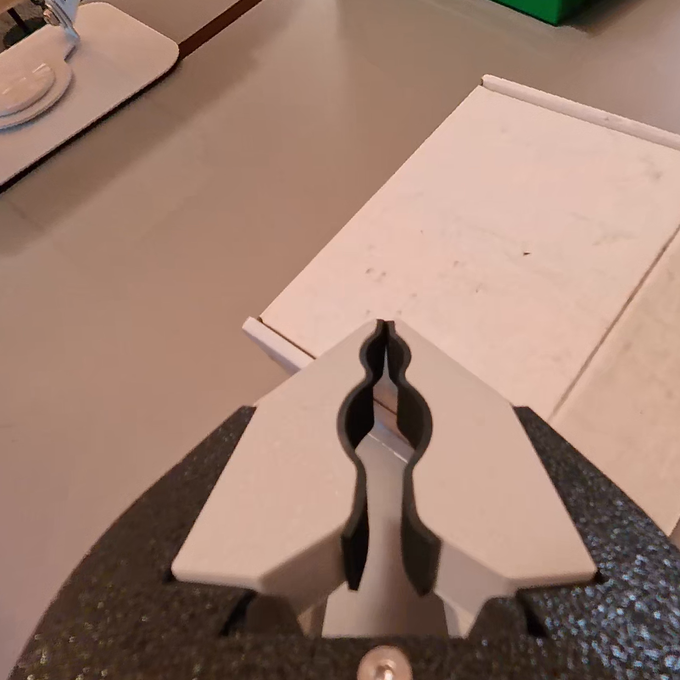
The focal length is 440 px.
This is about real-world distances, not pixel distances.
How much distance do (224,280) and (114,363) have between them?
71 mm

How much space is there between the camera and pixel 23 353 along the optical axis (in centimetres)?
26.5

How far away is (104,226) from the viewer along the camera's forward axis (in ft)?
0.994

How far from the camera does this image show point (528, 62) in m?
0.286

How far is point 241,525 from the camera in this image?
72mm

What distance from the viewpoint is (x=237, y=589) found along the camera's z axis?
0.204 ft

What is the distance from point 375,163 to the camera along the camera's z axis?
0.274 m

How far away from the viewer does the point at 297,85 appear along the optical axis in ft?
1.085

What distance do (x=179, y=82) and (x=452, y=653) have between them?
1.353ft

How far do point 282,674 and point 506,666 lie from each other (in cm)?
2.6

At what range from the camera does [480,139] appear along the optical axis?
18.6 centimetres

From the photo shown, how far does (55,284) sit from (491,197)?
10.02 inches

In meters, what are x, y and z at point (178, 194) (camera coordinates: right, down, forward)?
(-0.099, -0.090, 0.302)

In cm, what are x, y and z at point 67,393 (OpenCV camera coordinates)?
(-13.8, 2.9, 24.4)

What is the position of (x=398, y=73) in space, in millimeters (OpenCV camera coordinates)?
(42, -179, 311)

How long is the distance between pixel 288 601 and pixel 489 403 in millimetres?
57

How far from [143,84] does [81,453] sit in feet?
0.937

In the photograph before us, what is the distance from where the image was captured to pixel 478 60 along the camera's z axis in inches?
11.75
